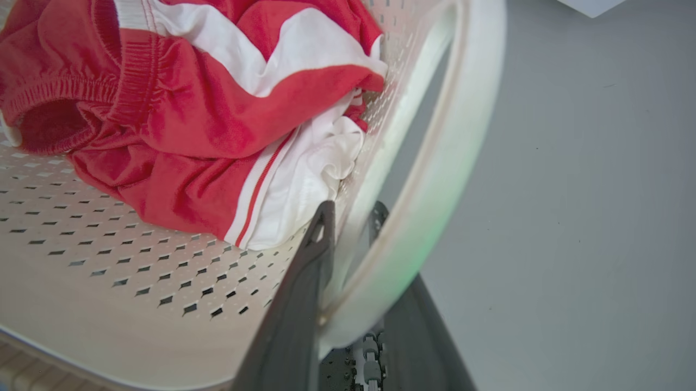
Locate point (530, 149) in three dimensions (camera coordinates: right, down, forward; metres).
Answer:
(0.276, -0.068, 0.396)

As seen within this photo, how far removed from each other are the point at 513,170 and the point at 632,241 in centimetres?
21.8

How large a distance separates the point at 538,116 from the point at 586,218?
0.561 feet

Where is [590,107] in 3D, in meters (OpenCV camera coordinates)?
(0.368, -0.130, 0.388)

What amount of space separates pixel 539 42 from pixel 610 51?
11.0 cm

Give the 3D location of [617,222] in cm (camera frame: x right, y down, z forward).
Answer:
(41.4, 4.3, 39.2)

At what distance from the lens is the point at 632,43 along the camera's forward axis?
377 millimetres

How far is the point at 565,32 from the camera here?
1.263 ft

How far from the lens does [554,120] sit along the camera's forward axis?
394 millimetres

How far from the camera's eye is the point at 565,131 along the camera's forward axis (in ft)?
1.290

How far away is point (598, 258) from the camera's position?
0.389m

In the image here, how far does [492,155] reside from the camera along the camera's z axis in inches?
15.37

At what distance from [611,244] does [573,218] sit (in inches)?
2.87

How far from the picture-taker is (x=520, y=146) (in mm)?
395

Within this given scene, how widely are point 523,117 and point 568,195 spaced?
0.449 feet

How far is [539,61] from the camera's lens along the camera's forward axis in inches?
15.39

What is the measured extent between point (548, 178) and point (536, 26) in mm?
229

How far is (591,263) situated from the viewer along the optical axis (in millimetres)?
387
